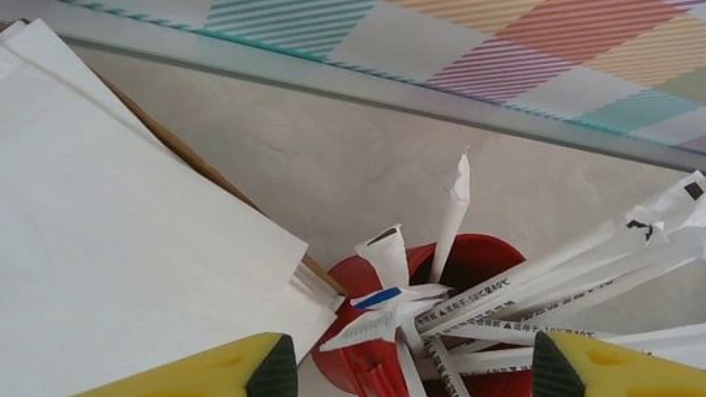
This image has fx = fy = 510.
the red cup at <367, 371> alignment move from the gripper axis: Left by 2.1 centimeters, down by 12.3 centimeters.
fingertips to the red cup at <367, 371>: 16.5 centimeters.
